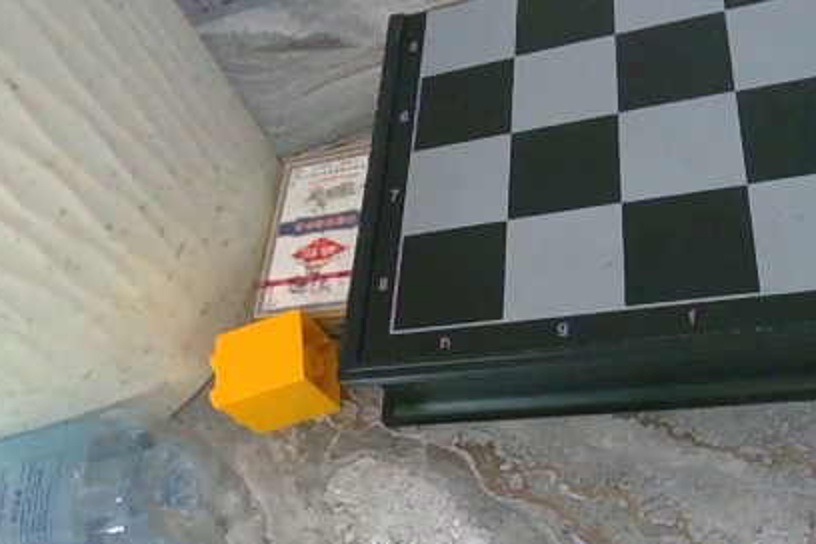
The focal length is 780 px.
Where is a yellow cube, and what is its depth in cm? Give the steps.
Location: (277, 371)
Edges: (259, 320), (288, 425)
Span in pixels = sqrt((288 - 259)**2 + (425 - 320)**2) = 109 px
True span ~ 4.3 cm
Depth = focal length * true span / span in pixels = 780 * 4.3 / 109 = 30.8 cm
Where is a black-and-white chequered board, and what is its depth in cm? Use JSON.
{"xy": [717, 131], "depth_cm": 26.0}
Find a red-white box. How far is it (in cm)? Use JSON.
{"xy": [321, 241], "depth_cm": 33.2}
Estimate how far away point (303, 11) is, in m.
0.444
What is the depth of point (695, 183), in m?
0.254
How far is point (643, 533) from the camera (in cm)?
25.1
